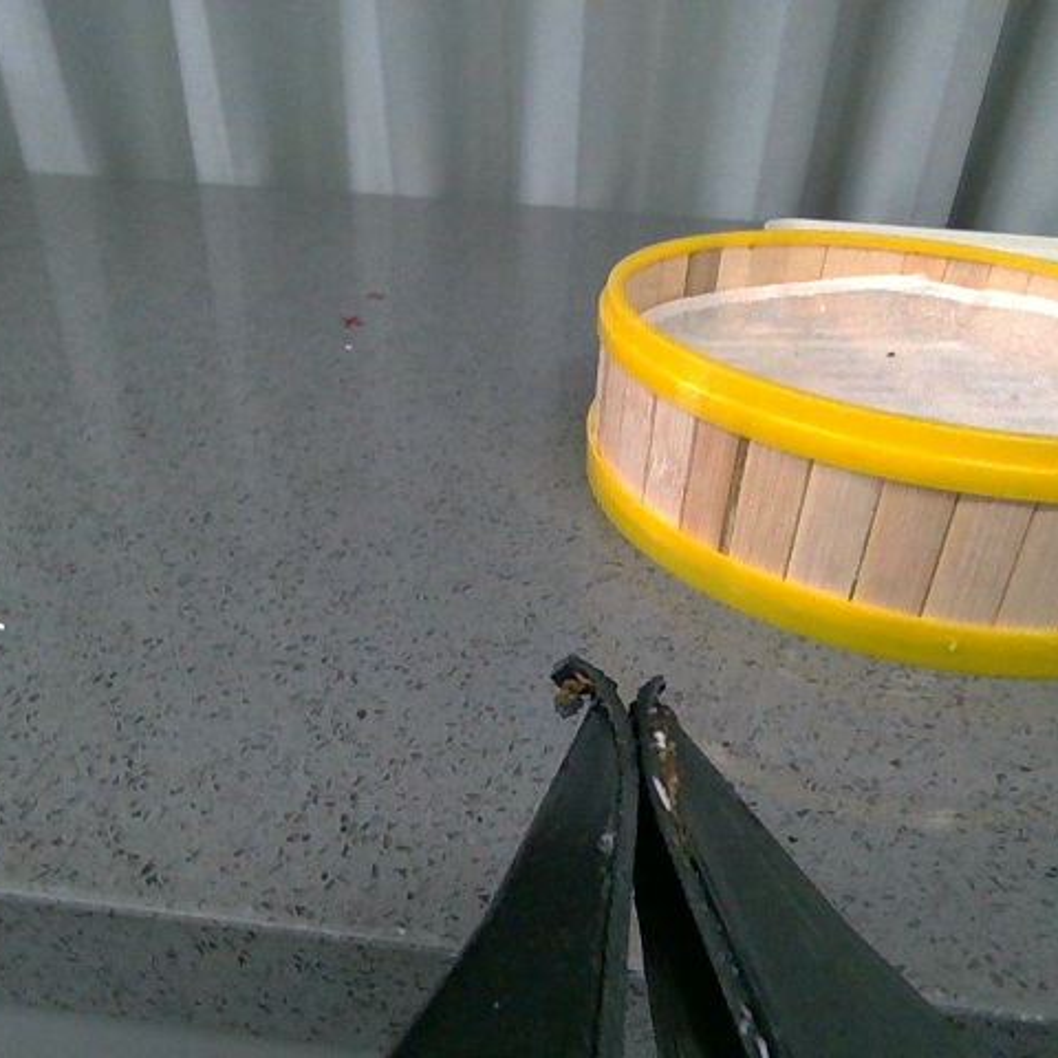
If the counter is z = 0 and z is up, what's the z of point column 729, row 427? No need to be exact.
5 cm
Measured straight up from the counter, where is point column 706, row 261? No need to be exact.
6 cm
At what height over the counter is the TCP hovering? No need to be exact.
8 cm
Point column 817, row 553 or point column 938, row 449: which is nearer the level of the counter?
Point column 817, row 553
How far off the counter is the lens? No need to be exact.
15 cm
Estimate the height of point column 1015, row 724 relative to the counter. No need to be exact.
0 cm
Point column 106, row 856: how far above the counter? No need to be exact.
0 cm
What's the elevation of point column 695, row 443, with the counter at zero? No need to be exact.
4 cm
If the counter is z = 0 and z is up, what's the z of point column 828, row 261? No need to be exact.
6 cm
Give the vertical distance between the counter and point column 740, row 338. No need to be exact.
3 cm
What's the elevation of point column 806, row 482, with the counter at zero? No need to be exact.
4 cm
